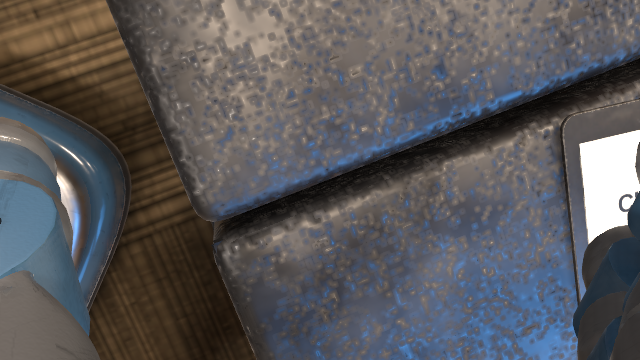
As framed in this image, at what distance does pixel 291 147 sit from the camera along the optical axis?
268 millimetres

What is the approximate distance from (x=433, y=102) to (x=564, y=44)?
3.26 inches

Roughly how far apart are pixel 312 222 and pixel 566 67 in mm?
168

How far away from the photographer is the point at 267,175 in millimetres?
268

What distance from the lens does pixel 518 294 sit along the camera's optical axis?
0.305m

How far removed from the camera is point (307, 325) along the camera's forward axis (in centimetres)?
28.4

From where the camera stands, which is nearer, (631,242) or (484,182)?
(631,242)

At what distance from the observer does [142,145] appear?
747 millimetres

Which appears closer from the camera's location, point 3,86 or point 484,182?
point 484,182

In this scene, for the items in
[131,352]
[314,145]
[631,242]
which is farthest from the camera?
[131,352]

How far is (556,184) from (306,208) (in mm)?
147

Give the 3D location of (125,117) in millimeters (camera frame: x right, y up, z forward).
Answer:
(-278, 89, 737)

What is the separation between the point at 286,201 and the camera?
11.76 inches

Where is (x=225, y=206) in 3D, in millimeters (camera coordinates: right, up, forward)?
(-49, -14, 268)

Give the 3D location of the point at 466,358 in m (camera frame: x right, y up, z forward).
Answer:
(0.087, -0.106, 0.305)

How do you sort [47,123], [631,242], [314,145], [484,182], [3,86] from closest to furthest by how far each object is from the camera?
[631,242]
[314,145]
[484,182]
[47,123]
[3,86]

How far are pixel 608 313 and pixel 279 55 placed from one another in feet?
0.649

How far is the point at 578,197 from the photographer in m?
0.299

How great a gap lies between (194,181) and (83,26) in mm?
559

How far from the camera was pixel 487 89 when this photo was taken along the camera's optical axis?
28.4 cm

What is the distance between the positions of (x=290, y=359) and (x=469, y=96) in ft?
0.577

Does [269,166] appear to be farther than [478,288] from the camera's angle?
No

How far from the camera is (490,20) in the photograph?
0.277 metres
